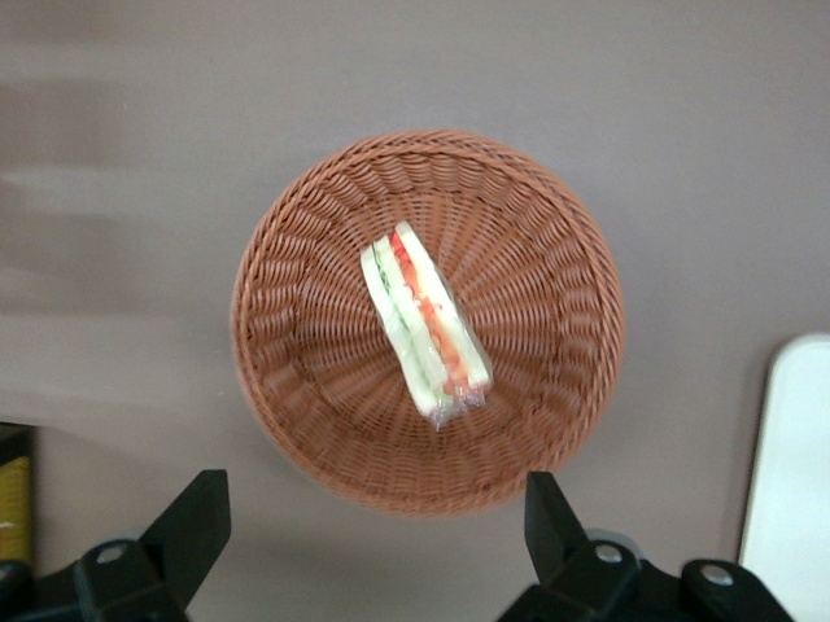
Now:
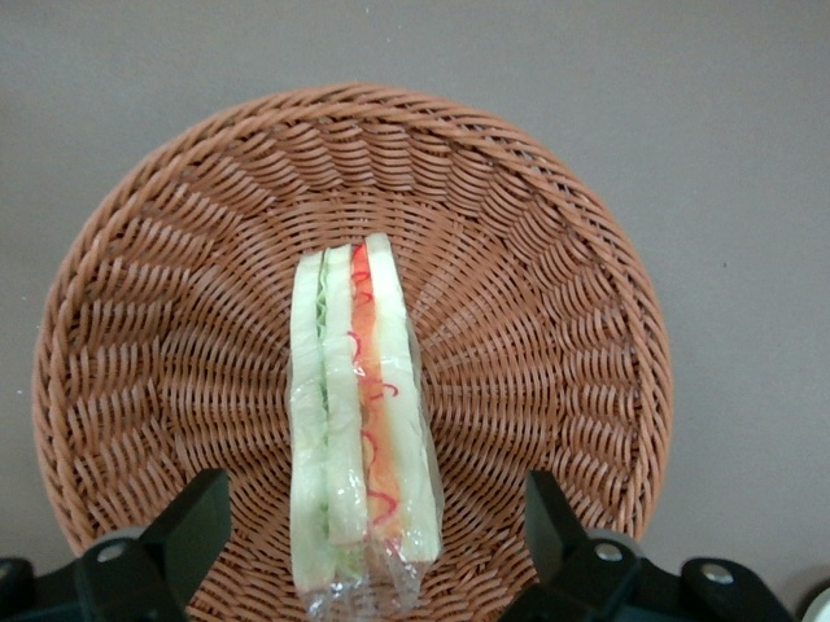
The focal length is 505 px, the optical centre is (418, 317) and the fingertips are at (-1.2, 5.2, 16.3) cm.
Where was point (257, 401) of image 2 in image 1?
[363, 349]
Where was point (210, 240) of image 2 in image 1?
[302, 262]
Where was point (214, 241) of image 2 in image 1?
[304, 262]
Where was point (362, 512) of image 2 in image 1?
[442, 367]
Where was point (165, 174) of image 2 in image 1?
[270, 233]
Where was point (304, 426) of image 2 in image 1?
[398, 340]
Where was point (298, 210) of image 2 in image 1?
[348, 225]
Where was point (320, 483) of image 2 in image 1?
[417, 363]
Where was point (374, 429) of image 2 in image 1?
[435, 329]
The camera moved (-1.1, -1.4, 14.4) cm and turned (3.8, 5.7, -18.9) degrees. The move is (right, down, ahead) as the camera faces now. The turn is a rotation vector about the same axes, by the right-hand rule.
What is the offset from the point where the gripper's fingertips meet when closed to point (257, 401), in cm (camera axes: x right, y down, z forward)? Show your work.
Same point in image 1: (363, 349)
Lens distortion: small
Without the rotation = (363, 349) rotated by (-3.8, -5.7, 18.9) degrees = (299, 355)
Parallax in y = 355 - 401 = -46 px
Pixels from centre = 355 - 317 = 38 px
Depth = (focal length * move down - pixels from centre * move ahead) / parallax = (505 * (-1.4) - 38 * 14.4) / (-46) = (-707 - 547.2) / (-46) = -1254.2 / (-46) = 27.3 cm
Right of the camera = (x - centre x) * depth / focal length = (257 - 418) * 27.3 / 505 = -8.7 cm
Down from the camera = (y - centre y) * depth / focal length = (401 - 317) * 27.3 / 505 = 4.5 cm
Offset = (right, down, depth) - fingertips = (-8.7, 4.5, 27.3) - (-1.2, 5.2, 16.3) = (-7.5, -0.7, 11.0) cm
Between the fingers? no
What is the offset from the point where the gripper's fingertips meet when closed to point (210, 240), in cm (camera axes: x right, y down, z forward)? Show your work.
Same point in image 1: (302, 262)
Lens distortion: small
Without the rotation = (302, 262) rotated by (-3.8, -5.7, 18.9) degrees = (269, 251)
Parallax in x = 269 - 210 = 59 px
Pixels from centre = 269 - 418 = -149 px
Depth = (focal length * move right - pixels from centre * move ahead) / parallax = (505 * (-1.1) - (-149) * 14.4) / 59 = (-555.5 - (-2145.6)) / 59 = 1590.1 / 59 = 27.0 cm
Right of the camera = (x - centre x) * depth / focal length = (210 - 418) * 27.0 / 505 = -11.1 cm
Down from the camera = (y - centre y) * depth / focal length = (240 - 317) * 27.0 / 505 = -4.1 cm
Offset = (right, down, depth) - fingertips = (-11.1, -4.1, 27.0) - (-1.2, 5.2, 16.3) = (-9.9, -9.3, 10.7) cm
Between the fingers? no
